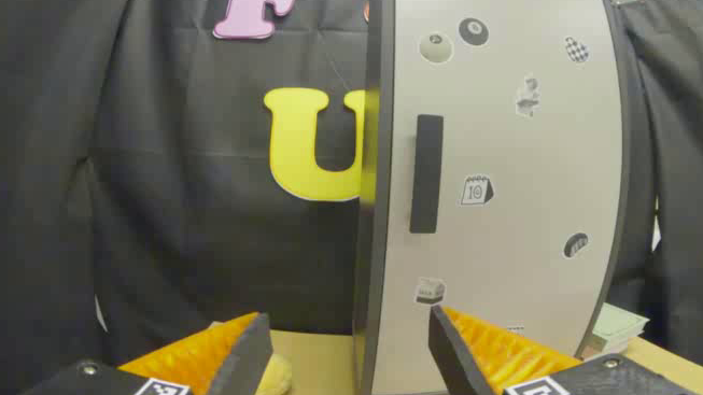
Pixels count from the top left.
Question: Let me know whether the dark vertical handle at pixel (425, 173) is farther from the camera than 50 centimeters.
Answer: Nope.

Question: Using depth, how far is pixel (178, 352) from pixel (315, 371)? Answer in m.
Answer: Approximately 0.73 meters.

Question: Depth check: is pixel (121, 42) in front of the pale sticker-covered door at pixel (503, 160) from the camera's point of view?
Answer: Nope.

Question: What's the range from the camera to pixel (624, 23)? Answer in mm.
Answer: I'd estimate 868 millimeters.

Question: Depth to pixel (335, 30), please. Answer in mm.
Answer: Roughly 854 millimeters.

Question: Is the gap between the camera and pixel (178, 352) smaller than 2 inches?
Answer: Nope.

